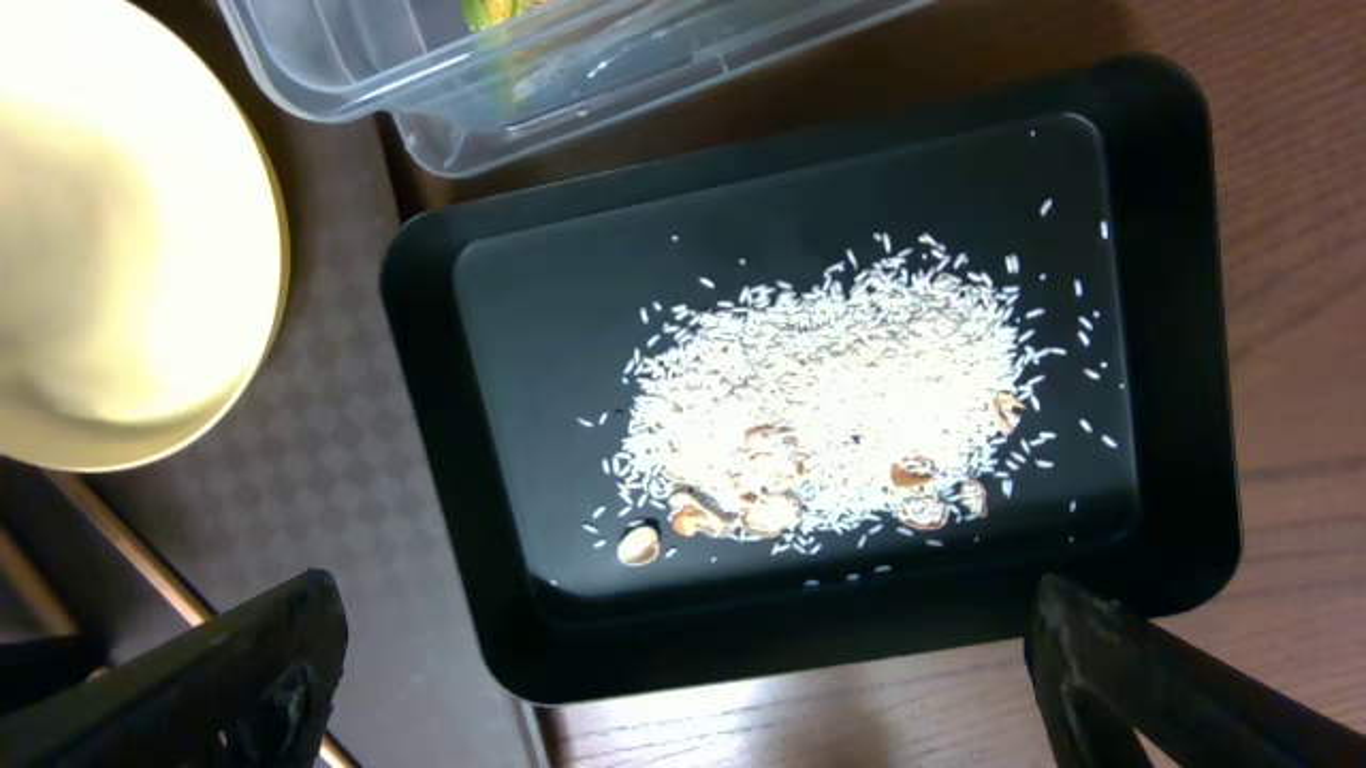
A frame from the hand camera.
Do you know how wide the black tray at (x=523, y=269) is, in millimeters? 194
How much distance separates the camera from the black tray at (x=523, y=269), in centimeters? 26.8
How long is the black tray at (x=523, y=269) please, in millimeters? 274
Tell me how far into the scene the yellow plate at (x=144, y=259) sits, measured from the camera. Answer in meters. 0.277
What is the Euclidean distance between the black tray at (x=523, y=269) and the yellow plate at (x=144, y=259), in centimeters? 15.7
